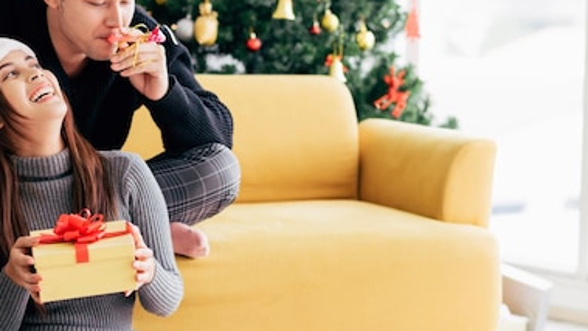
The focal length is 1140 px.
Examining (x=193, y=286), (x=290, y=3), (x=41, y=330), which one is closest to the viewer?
(x=41, y=330)

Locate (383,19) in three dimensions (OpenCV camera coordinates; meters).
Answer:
(0.30, -0.49, 3.85)

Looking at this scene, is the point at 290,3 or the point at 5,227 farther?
the point at 290,3

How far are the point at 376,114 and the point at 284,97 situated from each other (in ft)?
2.12

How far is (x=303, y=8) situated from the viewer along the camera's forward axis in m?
3.69

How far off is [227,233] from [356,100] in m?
1.34

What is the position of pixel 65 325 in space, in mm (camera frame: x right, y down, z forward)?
(-393, 276, 1969)

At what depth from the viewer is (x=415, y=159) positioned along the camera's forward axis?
2931mm

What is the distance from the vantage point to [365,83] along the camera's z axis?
3765 mm

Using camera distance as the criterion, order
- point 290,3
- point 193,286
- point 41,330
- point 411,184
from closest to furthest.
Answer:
point 41,330 < point 193,286 < point 411,184 < point 290,3

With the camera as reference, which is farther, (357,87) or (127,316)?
(357,87)

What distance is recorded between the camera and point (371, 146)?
10.4 feet

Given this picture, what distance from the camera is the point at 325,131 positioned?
317 centimetres

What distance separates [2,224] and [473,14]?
2.59 m

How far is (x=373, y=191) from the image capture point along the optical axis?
3128 mm

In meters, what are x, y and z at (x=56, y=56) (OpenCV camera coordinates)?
(-0.48, -0.22, 2.30)

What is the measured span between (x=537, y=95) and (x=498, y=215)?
1.53 ft

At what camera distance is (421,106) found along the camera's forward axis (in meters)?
4.05

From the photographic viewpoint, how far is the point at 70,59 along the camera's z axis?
7.55 feet

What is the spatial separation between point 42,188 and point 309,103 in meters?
1.29

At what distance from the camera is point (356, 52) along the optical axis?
3733mm

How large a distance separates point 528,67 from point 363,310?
1741 mm

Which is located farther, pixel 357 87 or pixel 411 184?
pixel 357 87
